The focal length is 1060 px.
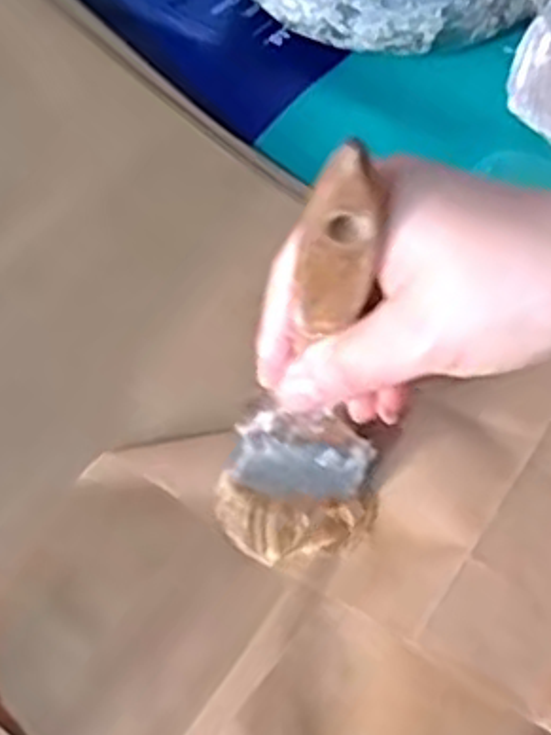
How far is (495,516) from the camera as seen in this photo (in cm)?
37.1

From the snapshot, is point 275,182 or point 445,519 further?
point 275,182

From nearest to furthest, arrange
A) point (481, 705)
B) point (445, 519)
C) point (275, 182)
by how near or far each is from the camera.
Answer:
point (481, 705)
point (445, 519)
point (275, 182)

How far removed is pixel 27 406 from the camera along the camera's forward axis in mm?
408

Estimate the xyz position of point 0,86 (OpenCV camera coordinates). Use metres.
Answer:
(-0.119, -0.122, 0.459)

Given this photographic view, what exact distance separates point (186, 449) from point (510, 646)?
136 mm

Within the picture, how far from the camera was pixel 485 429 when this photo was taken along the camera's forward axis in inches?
15.65

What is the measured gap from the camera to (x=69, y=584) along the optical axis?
38.0 centimetres

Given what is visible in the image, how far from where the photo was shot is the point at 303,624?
372 mm

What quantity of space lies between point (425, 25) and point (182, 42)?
0.133 metres

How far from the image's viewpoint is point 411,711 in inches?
13.62

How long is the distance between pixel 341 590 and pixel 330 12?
0.868 ft

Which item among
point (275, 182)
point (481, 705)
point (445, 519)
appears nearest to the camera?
point (481, 705)

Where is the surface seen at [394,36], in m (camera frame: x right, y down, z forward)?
(0.056, -0.157, 0.486)

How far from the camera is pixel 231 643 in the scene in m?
0.375

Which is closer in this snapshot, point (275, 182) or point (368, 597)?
point (368, 597)

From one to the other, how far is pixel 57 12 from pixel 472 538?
0.300 metres

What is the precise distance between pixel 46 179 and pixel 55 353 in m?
0.080

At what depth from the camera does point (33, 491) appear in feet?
1.291

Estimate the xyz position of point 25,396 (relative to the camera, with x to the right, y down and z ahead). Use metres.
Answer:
(-0.092, 0.010, 0.409)

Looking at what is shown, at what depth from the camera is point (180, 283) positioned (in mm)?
442

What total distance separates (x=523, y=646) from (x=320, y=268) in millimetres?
142
